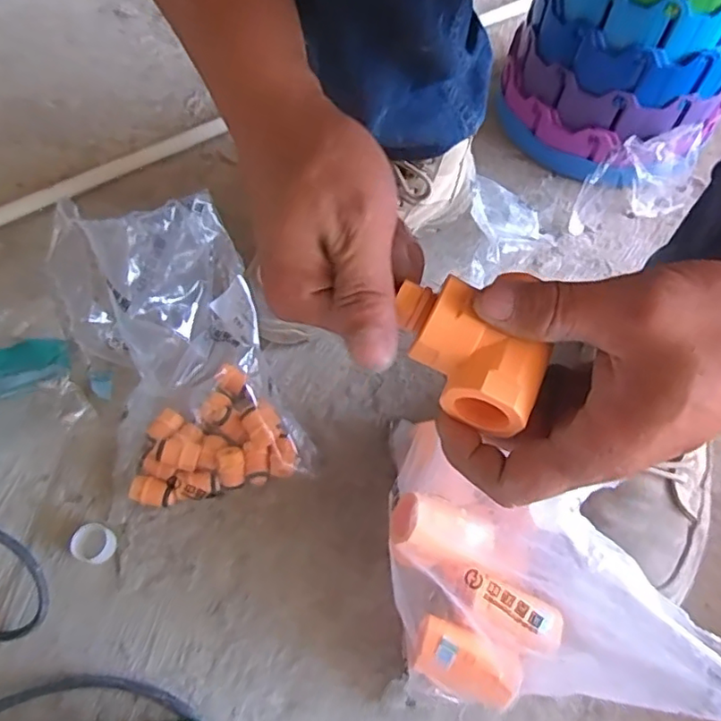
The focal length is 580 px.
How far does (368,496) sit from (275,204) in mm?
298

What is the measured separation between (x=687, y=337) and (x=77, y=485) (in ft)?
1.484

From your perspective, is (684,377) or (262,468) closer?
(684,377)

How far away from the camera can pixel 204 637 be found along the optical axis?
0.423 metres

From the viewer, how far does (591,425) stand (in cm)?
22.2

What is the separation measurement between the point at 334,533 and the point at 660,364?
314 mm

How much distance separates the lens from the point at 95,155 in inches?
24.90

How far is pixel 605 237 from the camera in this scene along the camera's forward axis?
607 mm

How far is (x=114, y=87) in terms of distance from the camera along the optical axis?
688mm

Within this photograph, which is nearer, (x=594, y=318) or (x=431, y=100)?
(x=594, y=318)

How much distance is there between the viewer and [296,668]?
1.372 ft

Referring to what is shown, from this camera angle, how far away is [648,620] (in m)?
0.278

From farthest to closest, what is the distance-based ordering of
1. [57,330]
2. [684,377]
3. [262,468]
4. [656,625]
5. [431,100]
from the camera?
[57,330], [262,468], [431,100], [656,625], [684,377]

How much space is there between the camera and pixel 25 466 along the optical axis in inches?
18.89

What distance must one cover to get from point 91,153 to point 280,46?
46.3 centimetres

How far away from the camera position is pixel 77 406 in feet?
1.616

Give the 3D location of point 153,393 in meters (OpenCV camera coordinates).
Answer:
(-0.176, 0.028, 0.496)

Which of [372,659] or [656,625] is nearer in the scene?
[656,625]

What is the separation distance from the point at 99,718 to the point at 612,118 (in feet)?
2.187

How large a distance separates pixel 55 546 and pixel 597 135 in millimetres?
622

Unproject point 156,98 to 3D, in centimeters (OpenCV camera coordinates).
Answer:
(-23.9, -30.6, 68.4)

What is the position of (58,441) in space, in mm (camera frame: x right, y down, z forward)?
(-252, 67, 486)

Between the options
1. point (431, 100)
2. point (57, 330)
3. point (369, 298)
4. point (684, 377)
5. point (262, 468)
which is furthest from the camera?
point (57, 330)
